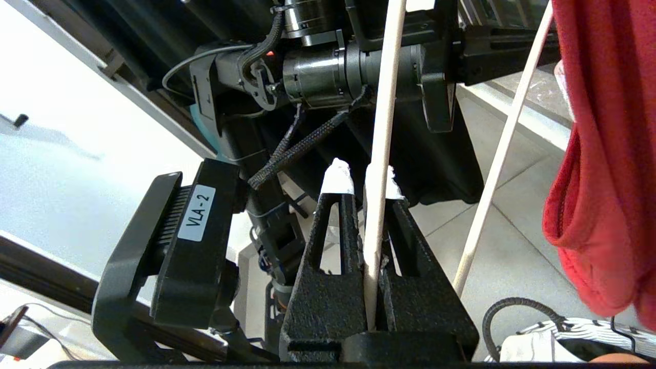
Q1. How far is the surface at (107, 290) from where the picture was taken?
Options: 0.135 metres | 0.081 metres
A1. 0.135 metres

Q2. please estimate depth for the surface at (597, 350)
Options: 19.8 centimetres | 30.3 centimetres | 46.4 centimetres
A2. 46.4 centimetres

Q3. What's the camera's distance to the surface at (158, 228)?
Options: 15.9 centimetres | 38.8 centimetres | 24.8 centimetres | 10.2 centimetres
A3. 15.9 centimetres

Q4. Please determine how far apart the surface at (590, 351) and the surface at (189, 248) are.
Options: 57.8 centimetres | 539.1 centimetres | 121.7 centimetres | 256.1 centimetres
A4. 57.8 centimetres

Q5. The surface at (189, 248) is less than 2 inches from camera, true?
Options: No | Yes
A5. No

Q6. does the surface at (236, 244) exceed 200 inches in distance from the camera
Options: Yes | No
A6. No

